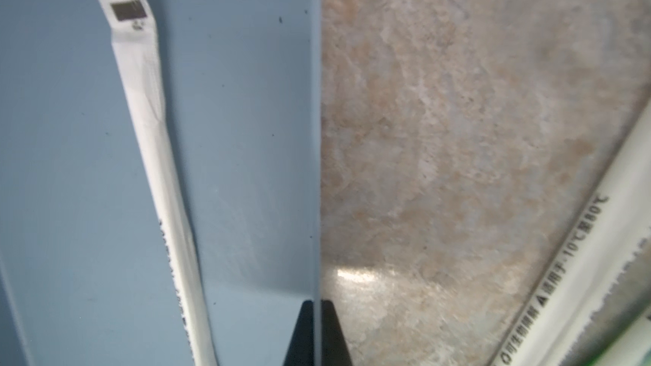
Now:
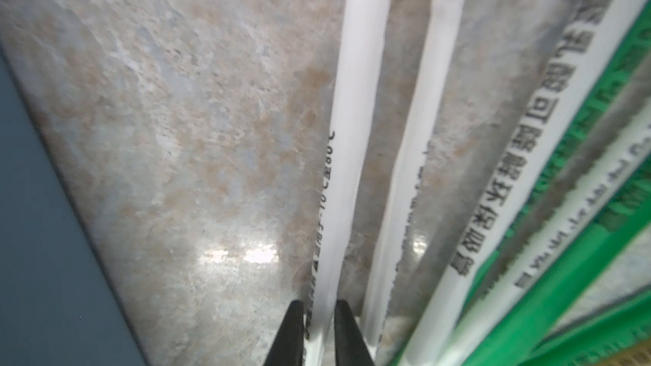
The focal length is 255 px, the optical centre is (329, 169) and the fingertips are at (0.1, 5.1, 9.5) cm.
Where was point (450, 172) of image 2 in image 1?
out of view
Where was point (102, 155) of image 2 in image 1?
[360, 164]
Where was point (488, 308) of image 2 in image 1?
out of view
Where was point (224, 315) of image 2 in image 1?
[409, 324]
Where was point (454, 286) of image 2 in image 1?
[647, 337]
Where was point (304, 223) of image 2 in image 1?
[521, 260]
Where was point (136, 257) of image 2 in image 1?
[349, 257]
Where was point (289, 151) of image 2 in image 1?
[533, 199]
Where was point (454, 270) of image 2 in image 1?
out of view
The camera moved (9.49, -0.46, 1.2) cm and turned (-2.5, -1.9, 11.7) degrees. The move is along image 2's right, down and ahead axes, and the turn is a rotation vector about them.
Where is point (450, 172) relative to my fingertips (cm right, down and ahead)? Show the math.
In image 1: out of view, so can't triangulate
Depth ≈ 8.0 cm
Right of the camera = (x − centre x) × depth / focal length = (450 − 329) × 8.0 / 255 = 3.8 cm
Down from the camera = (y − centre y) × depth / focal length = (172 − 169) × 8.0 / 255 = 0.1 cm
From the fingertips = (right, down, depth) − fingertips = (3.8, 0.1, 8.0) − (0.1, 5.1, 9.5) = (3.7, -5.0, -1.5) cm
Would the fingertips close on that exact spot? no
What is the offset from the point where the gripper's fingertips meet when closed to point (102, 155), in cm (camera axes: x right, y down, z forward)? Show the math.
In image 1: (360, 164)
Lens distortion: small
With the camera's turn undone = (360, 164) rotated by (2.5, 1.9, -11.7) degrees = (366, 146)
Shift in x = 366 − 102 = 264 px
Pixels from centre = 366 − 329 = 37 px
Depth = (focal length × move right − pixels from centre × move ahead) / shift = (255 × 9.49 − 37 × 1.2) / 264 = (2419.95 − 44.4) / 264 = 2375.55 / 264 = 9.0 cm
Right of the camera = (x − centre x) × depth / focal length = (102 − 329) × 9.0 / 255 = -8.0 cm
Down from the camera = (y − centre y) × depth / focal length = (155 − 169) × 9.0 / 255 = -0.5 cm
From the fingertips = (right, down, depth) − fingertips = (-8.0, -0.5, 9.0) − (0.1, 5.1, 9.5) = (-8.1, -5.6, -0.5) cm
Would the fingertips close on that exact spot? no
